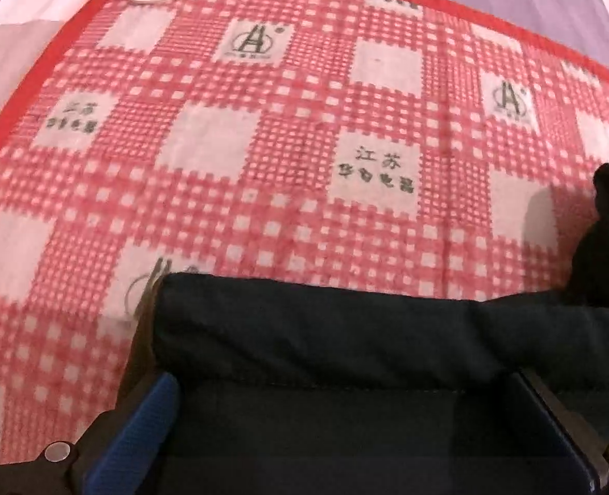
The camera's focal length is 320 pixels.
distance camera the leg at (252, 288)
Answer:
can't see any leg
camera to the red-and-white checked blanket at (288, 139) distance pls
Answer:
12.2 cm
